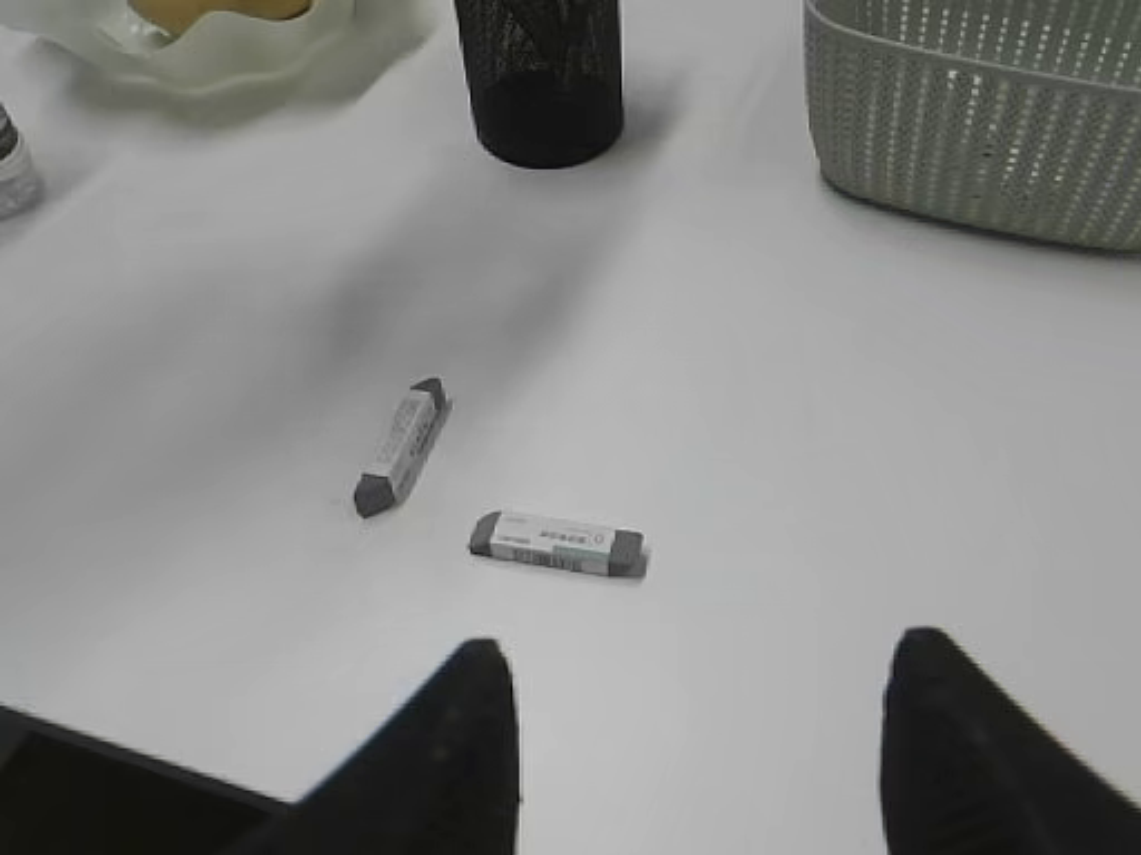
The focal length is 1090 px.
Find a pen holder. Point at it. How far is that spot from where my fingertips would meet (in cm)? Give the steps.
Where the fingertips would meet: pixel (707, 723), depth ≈ 12.1 cm
Pen holder: pixel (538, 76), depth ≈ 49.9 cm
Ahead = object depth - fingertip depth = 49.9 - 12.1 = 37.8 cm
Right of the fingertips ≈ -8.0 cm
Down from the fingertips ≈ -21.5 cm
Total distance = √(ahead² + right² + down²) = √(37.8² + (-8.0)² + (-21.5)²) = 44.2 cm
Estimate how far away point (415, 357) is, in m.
0.45
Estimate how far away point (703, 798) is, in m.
0.34
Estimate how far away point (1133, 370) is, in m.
0.45
